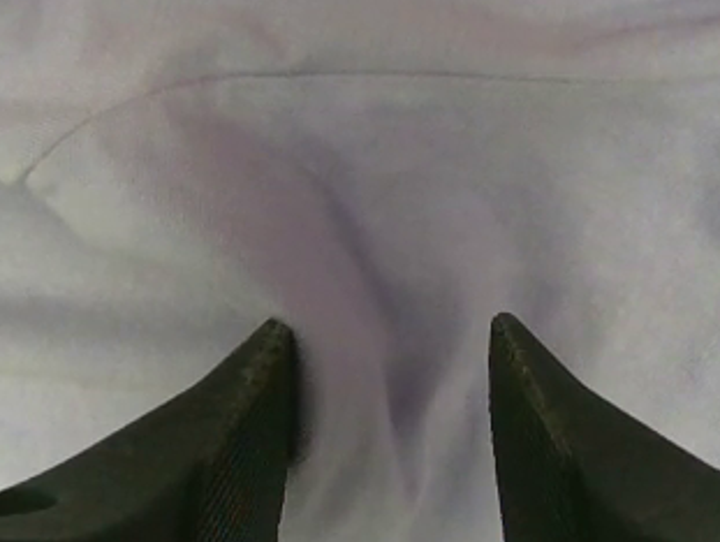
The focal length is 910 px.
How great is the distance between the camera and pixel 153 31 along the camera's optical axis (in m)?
0.149

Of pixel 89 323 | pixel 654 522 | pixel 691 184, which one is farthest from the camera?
pixel 89 323

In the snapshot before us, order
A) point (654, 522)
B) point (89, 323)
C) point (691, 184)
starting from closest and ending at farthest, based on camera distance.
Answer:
point (654, 522) < point (691, 184) < point (89, 323)

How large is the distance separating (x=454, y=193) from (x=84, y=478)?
0.085 m

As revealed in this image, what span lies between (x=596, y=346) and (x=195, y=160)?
7.5cm

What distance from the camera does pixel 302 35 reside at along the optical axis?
0.148 meters

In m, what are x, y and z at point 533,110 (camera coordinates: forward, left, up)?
(0.146, -0.028, 0.026)

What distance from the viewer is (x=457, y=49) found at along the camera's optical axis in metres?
0.146

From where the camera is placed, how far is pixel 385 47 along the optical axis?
14.8 cm

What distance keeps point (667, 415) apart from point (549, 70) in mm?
64

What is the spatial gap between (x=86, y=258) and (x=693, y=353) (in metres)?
0.108

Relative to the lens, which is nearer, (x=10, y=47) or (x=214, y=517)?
(x=214, y=517)

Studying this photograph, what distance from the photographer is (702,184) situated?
144 millimetres

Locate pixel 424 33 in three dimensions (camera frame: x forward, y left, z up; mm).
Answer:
(147, -11, 39)

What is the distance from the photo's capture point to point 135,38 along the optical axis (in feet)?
0.492

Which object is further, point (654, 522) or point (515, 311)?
point (515, 311)

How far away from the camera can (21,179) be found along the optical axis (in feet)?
0.533

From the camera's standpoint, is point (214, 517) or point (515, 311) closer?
point (214, 517)

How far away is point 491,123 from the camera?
0.483ft

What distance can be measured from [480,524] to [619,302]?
0.046 meters

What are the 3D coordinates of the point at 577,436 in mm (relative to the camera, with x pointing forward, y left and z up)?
(93, -22, -17)

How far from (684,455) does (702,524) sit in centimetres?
2.3

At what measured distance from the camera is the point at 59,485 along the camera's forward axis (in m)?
0.083
